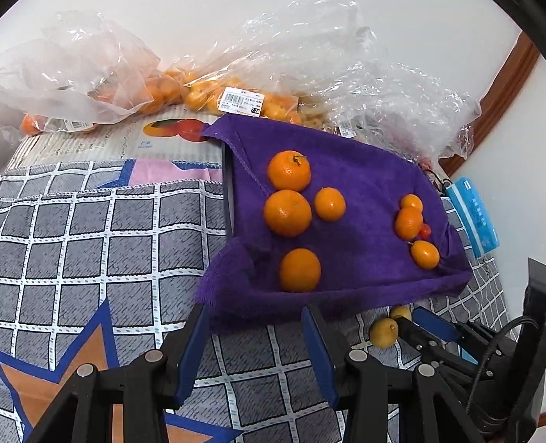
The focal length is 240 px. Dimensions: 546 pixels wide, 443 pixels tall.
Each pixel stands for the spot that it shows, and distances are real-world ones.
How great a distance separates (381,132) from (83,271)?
0.418 meters

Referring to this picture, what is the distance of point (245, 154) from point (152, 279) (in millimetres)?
147

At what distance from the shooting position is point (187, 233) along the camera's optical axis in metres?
0.179

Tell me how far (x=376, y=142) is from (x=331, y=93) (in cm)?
10.4

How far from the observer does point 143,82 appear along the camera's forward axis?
205 millimetres

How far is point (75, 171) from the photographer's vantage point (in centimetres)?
17.7

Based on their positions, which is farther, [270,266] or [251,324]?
[270,266]

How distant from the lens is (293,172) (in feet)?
0.718

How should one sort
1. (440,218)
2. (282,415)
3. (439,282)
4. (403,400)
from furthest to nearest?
(440,218)
(439,282)
(282,415)
(403,400)

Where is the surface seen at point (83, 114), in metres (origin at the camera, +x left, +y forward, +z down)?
(0.194, 0.175, -0.122)

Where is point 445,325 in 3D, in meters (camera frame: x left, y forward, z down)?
(-0.166, 0.167, 0.091)

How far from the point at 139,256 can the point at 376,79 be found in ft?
1.219

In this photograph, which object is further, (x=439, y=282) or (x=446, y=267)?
(x=446, y=267)

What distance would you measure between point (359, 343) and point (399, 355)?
54 mm

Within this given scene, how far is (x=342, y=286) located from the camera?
0.658ft

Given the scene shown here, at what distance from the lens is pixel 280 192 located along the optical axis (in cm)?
20.0

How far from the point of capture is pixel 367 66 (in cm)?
28.6

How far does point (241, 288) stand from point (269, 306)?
21mm

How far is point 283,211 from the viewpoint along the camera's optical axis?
7.50 inches

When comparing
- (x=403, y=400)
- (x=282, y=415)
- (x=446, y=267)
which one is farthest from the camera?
(x=446, y=267)

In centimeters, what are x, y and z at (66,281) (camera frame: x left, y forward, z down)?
(15.4, 12.6, 4.0)

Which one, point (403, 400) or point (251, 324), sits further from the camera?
point (251, 324)

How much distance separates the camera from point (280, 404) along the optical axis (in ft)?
0.424
